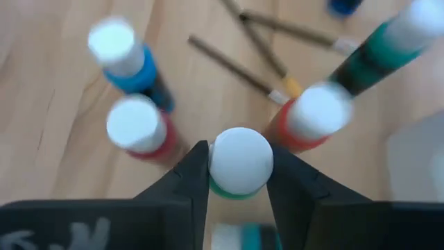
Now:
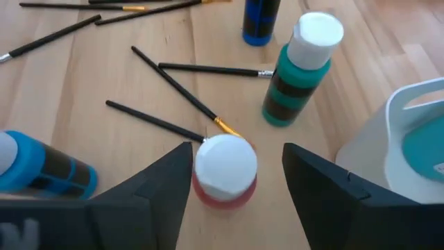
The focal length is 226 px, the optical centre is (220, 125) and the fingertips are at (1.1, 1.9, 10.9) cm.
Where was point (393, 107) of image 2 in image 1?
out of view
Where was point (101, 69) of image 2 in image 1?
[187, 6]
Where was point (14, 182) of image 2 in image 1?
[136, 84]
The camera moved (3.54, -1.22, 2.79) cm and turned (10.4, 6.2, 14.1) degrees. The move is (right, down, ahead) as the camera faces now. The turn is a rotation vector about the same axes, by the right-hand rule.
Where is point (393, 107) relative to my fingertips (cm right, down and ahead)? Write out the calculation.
In image 1: out of view, so can't triangulate
Depth by eye ≈ 14.4 cm
Right of the camera ≈ 11.2 cm
Down from the camera ≈ -1.2 cm
Offset = (right, down, depth) − fingertips = (11.2, -1.2, 14.4) − (1.1, 1.9, 10.9) = (10.1, -3.1, 3.5) cm
Would the fingertips close on that exact spot? no
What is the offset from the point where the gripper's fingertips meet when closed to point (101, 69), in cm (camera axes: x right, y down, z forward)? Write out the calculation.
In image 1: (187, 6)
Lens distortion: small
With the camera's turn undone = (187, 6) rotated by (-10.4, -6.2, -14.1) degrees = (143, 65)
Disparity in x = 143 − 101 = 42 px
Pixels from centre = 143 − 220 = -77 px
Depth = (focal length × move right − pixels from centre × move ahead) / disparity = (226 × 3.54 − (-77) × 2.79) / 42 = (800.04 − (-214.83)) / 42 = 1014.87 / 42 = 24.2 cm
Right of the camera = (x − centre x) × depth / focal length = (101 − 220) × 24.2 / 226 = -12.7 cm
Down from the camera = (y − centre y) × depth / focal length = (69 − 125) × 24.2 / 226 = -6.0 cm
Offset = (right, down, depth) − fingertips = (-12.7, -6.0, 24.2) − (1.1, 1.9, 10.9) = (-13.8, -7.9, 13.3) cm
Would the fingertips close on that exact spot? no
